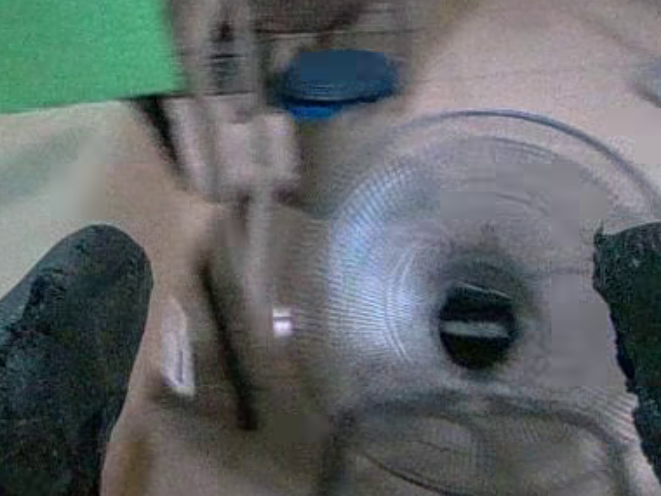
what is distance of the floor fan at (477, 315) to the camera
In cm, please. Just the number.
70.6

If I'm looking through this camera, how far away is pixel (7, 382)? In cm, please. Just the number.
6.8

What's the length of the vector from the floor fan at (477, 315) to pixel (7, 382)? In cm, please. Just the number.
66.5

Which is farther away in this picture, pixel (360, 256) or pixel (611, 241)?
pixel (360, 256)

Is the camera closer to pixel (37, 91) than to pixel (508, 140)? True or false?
True.

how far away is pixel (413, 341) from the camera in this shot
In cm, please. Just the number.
74.2

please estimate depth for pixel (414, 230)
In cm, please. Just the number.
75.3

